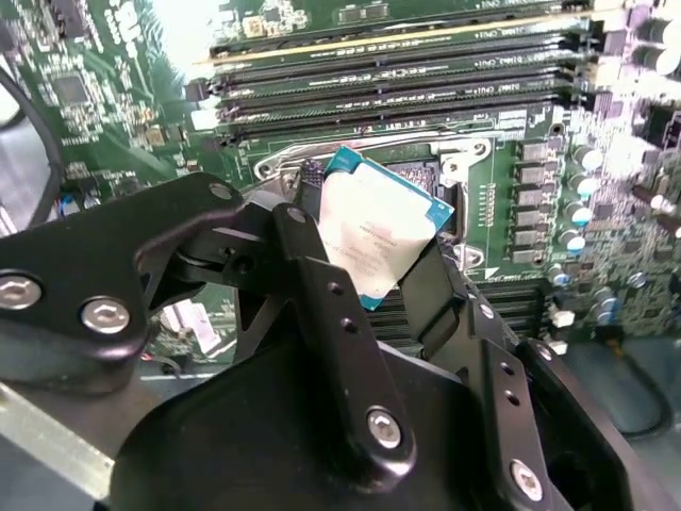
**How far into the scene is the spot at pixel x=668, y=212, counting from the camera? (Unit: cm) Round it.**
around 19 cm

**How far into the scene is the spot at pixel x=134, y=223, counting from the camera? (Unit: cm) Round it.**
around 8 cm

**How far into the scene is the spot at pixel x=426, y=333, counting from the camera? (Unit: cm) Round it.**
around 13 cm

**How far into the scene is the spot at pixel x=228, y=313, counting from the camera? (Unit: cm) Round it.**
around 24 cm

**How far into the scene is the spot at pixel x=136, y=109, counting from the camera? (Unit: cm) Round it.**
around 18 cm

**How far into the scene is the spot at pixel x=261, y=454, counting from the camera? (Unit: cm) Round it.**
around 6 cm

